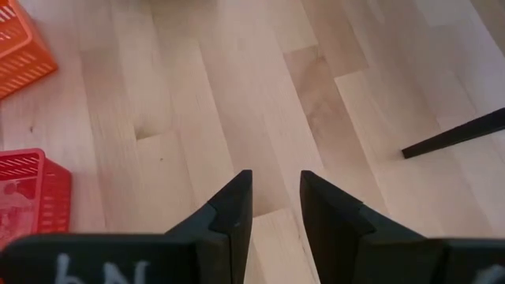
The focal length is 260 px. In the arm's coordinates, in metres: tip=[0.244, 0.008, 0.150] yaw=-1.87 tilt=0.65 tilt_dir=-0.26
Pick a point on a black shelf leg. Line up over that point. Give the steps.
Black shelf leg: at (453, 135)
Spot straight below the gripper: (268, 205)
Gap right in the picture ~ 0.153 m
Gap up in the picture ~ 0.054 m
Picture right, in the arm's axes = (cos(yaw), sin(yaw)) = (cos(-1.87), sin(-1.87)) = (-0.295, -0.956)
Picture up, in the arm's axes = (-sin(yaw), cos(yaw)) = (0.956, -0.295)
Move = gap right * picture right + gap up * picture up = 0.153 * (-0.295, -0.956) + 0.054 * (0.956, -0.295) = (0.006, -0.162) m
Goal = tip + move = (0.244, 0.008) + (0.006, -0.162) = (0.250, -0.154) m
Distance to move = sqrt(0.006**2 + (-0.162)**2) = 0.162 m
Lined up already (within 0.02 m)? 0.162 >= 0.02, so no
